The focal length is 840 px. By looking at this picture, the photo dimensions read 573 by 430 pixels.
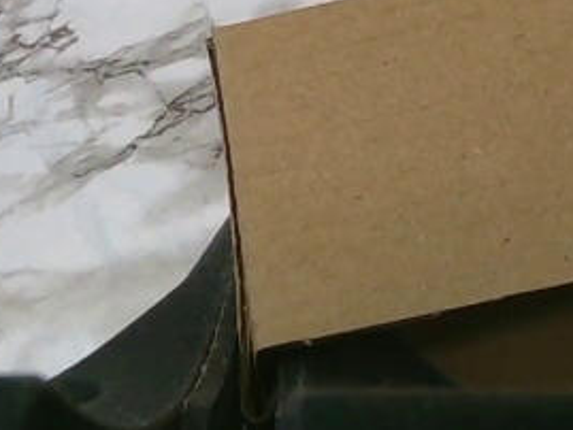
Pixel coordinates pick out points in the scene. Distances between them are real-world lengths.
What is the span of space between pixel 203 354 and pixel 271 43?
39 mm

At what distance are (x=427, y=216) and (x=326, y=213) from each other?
0.035 ft

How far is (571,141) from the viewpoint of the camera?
88 millimetres

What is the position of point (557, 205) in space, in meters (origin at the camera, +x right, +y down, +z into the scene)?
(0.028, -0.001, 0.085)

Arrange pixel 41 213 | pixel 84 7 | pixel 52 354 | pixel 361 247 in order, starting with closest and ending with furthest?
pixel 361 247 → pixel 52 354 → pixel 41 213 → pixel 84 7

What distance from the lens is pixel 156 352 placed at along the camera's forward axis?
0.088m

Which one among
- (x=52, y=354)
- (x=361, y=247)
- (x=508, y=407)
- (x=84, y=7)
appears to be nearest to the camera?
(x=508, y=407)

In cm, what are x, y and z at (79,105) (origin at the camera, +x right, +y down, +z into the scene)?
(-6.7, -3.6, 27.1)

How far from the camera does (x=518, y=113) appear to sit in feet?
0.296

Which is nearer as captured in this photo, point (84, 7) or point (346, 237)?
point (346, 237)

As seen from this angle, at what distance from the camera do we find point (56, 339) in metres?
0.235

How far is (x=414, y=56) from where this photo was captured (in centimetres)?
9.6

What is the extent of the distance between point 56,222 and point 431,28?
0.179 metres

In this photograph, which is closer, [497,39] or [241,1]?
[497,39]

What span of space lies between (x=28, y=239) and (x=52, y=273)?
0.016 m

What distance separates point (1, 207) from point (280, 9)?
0.107 m

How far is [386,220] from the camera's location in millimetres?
88

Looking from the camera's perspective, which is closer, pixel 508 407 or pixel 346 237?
pixel 508 407

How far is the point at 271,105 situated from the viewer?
0.098 metres

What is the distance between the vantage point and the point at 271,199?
0.303 feet

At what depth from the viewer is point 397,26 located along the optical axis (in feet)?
0.323

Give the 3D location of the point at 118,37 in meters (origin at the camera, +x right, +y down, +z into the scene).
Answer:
(-0.057, -0.060, 0.280)

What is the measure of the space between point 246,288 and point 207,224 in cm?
14.6
